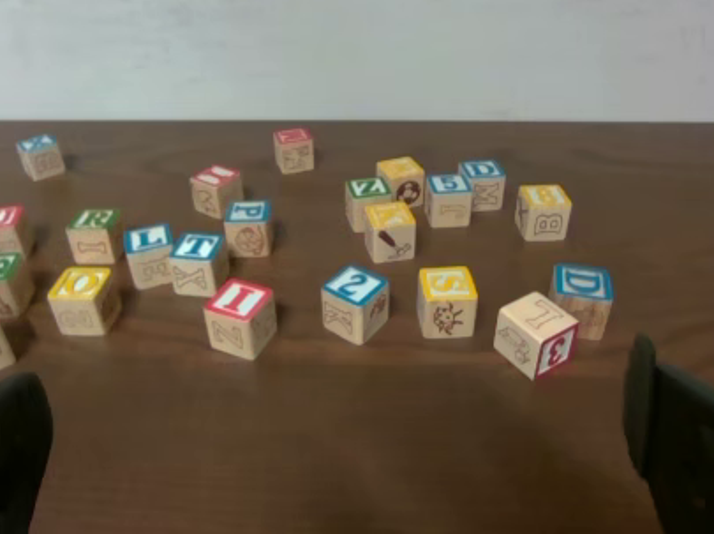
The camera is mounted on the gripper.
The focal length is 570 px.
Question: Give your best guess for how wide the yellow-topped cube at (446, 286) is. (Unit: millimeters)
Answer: approximately 33 mm

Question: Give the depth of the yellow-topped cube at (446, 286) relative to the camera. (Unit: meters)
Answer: approximately 0.328 m

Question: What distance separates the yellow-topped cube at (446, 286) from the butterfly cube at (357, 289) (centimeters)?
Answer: approximately 5.1 cm

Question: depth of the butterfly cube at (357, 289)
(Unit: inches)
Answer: approximately 12.9 in

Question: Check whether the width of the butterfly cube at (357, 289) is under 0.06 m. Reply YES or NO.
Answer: YES

